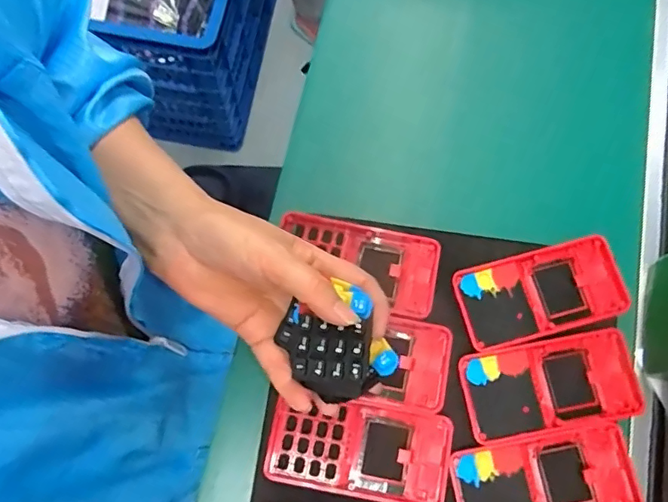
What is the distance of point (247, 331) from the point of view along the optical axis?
332 mm

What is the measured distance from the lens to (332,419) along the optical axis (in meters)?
0.375

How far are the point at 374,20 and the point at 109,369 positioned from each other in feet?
3.694

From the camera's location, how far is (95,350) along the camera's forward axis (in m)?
0.329

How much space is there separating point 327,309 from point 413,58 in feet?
3.672

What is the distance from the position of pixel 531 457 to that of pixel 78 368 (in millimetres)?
300

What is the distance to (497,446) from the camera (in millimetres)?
364

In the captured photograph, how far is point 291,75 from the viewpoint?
1.446 meters

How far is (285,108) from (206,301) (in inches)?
48.65

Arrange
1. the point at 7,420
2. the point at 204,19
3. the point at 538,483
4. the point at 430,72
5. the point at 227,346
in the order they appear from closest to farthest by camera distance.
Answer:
the point at 7,420, the point at 538,483, the point at 227,346, the point at 204,19, the point at 430,72

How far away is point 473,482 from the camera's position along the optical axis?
360mm

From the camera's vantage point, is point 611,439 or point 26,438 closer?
point 26,438

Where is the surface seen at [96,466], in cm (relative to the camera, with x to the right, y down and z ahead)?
(-14.3, 12.9, 32.3)

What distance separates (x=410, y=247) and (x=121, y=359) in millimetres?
218

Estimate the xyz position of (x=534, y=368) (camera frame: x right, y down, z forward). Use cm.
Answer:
(14.6, 8.5, 38.2)

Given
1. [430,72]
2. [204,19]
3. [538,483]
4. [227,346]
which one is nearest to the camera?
[538,483]

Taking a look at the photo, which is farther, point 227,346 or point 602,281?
point 227,346

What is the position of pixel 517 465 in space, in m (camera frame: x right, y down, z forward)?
(0.126, 0.147, 0.360)

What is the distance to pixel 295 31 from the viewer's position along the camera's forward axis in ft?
4.543

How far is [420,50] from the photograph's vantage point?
126.2cm

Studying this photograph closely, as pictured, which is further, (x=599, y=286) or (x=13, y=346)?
(x=599, y=286)

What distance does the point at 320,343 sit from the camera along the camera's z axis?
0.314m

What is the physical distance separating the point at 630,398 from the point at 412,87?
1.105 meters
